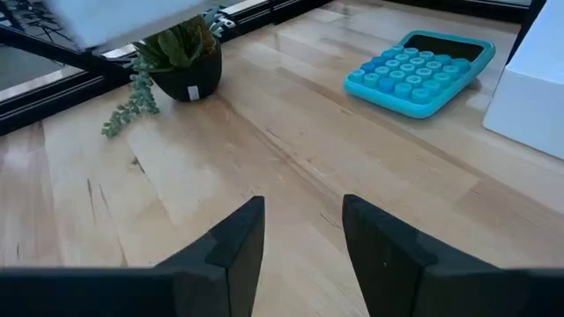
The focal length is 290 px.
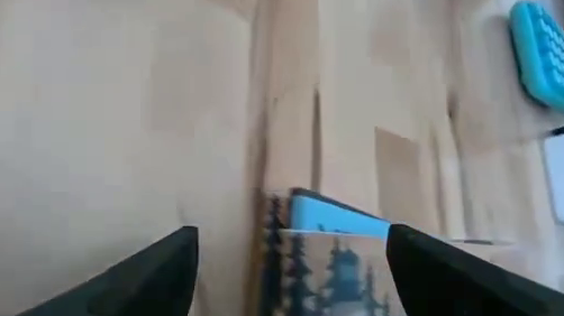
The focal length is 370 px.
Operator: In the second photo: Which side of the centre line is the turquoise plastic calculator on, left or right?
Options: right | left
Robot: right
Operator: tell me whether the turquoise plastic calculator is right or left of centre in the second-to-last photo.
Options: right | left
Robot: right
